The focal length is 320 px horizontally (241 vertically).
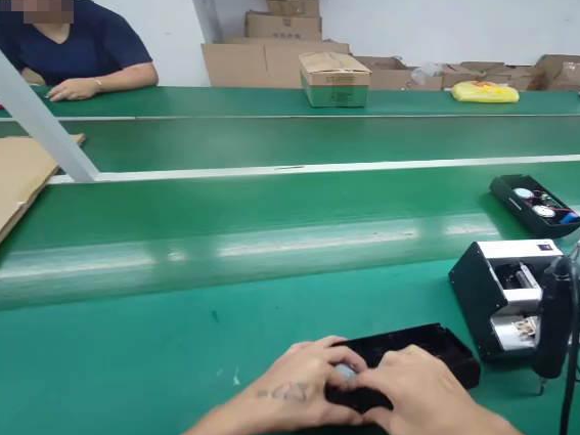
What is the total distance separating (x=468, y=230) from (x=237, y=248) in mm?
482

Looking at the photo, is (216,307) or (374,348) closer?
(374,348)

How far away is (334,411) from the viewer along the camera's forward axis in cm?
31.9

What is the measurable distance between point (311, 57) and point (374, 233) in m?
1.03

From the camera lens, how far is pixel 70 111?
136.8 cm

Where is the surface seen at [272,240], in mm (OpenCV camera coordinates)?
(-30, 59, 672)

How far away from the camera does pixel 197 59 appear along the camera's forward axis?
2341 mm

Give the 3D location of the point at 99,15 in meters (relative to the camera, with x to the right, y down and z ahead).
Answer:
(-0.646, -0.945, 1.328)

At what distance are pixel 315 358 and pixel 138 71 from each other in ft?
4.91

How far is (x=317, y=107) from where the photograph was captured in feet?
3.97

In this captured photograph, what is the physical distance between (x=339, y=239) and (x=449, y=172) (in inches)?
14.86

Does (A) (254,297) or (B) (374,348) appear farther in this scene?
(A) (254,297)

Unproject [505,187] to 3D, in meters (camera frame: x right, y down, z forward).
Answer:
(0.531, -0.099, 0.698)

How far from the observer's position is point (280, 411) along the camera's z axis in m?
0.30

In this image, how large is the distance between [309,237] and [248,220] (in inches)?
5.73

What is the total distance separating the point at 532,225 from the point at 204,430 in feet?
2.38

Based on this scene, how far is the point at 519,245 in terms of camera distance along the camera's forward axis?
0.41 metres

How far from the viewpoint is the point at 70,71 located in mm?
1435

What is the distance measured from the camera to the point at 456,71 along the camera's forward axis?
269.4 centimetres

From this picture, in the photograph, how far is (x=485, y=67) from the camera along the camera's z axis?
287.0 centimetres
